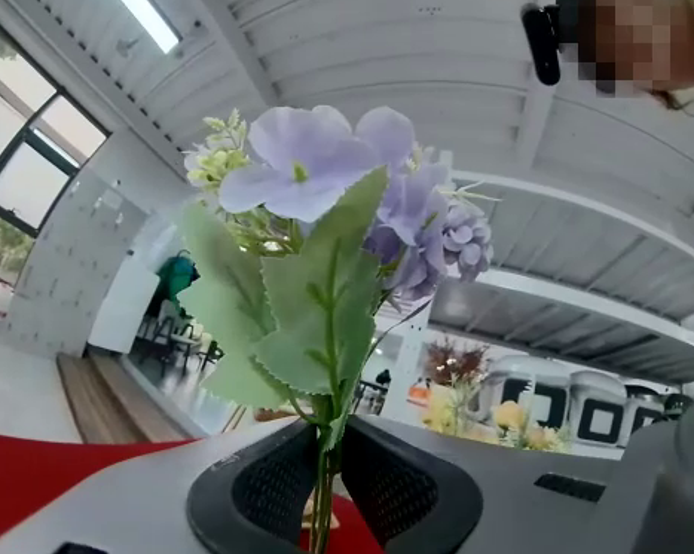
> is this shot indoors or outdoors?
Indoors, in a large white-ceilinged space.
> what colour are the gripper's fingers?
The gripper's fingers are black.
> What depth does the camera see point (146, 260) at (centimeters)?
218.9
> Depth reading at the stems @ (318, 484) (centimeters)?
8.1
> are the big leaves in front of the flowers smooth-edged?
No, their edges are jagged.
